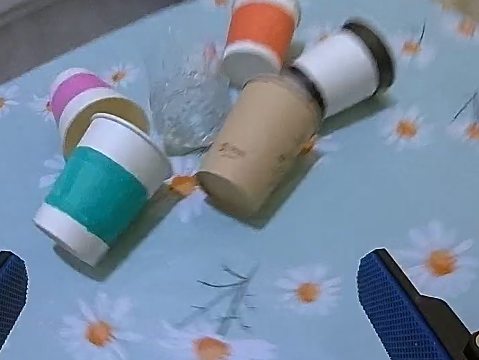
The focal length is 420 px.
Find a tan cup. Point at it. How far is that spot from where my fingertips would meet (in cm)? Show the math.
Where the fingertips would meet: pixel (193, 248), depth ≈ 13.1 cm
Tan cup: pixel (273, 118), depth ≈ 29.0 cm
Ahead = object depth - fingertip depth = 29.0 - 13.1 = 15.9 cm
Right of the fingertips ≈ 5.6 cm
Down from the fingertips ≈ -4.9 cm
Straight-line distance = sqrt(ahead^2 + right^2 + down^2) = sqrt(15.9^2 + 5.6^2 + (-4.9)^2) = 17.6 cm
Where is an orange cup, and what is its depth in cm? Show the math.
Position in the image: (266, 15)
Edges: (228, 30), (289, 43)
Size in pixels = sqrt((289 - 228)^2 + (43 - 30)^2) = 62 px
True size ≈ 5.8 cm
Depth = focal length * true size / size in pixels = 420 * 5.8 / 62 = 39.3 cm
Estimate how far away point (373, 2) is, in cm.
49.4
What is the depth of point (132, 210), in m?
0.29
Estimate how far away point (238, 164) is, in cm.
27.5
